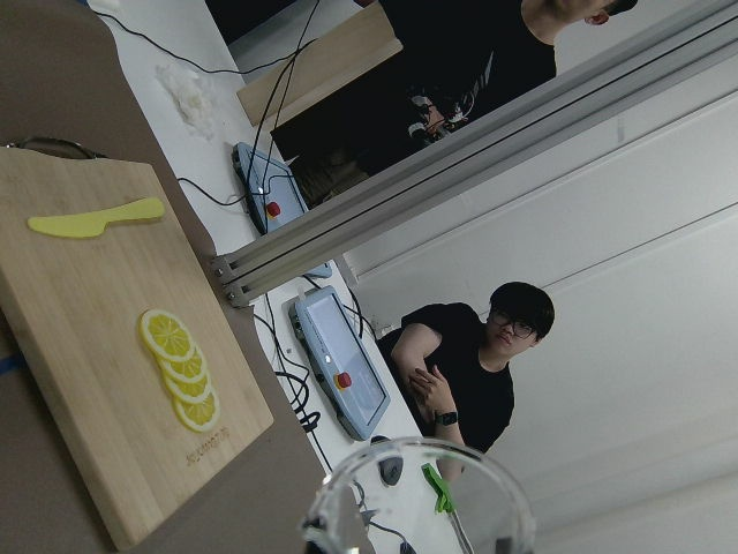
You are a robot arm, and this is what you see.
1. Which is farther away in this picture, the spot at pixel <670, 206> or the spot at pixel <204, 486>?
spot at pixel <670, 206>
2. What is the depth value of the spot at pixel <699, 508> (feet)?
6.8
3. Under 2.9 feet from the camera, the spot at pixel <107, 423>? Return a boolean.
true
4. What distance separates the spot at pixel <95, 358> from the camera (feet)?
1.4
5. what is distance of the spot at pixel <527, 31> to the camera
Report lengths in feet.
4.9
